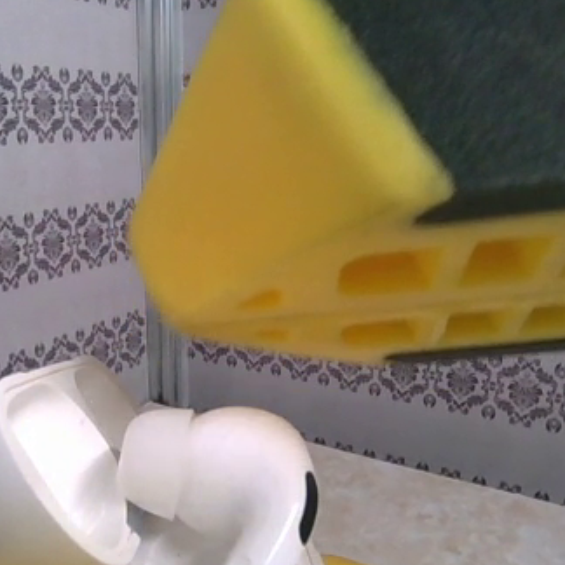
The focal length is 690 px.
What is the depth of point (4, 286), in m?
0.648
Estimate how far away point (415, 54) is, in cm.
6.2
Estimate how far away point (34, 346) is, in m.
0.693
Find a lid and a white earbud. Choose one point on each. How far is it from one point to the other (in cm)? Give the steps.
Lid: at (30, 503), depth ~ 5.6 cm
White earbud: at (224, 476), depth ~ 6.6 cm
Offset across the image ~ 1.6 cm
Depth offset = 6.6 - 5.6 = 1.0 cm
Distance = sqrt(offset across the image**2 + depth offset**2) = sqrt(1.6**2 + 1.0**2) = 1.9 cm
